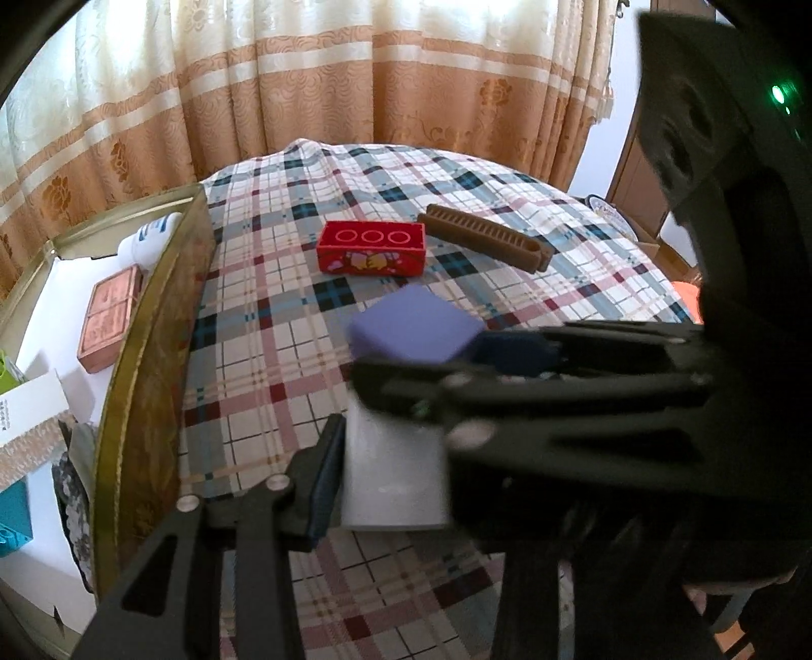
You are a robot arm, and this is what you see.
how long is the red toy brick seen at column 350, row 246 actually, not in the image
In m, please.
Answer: 0.062
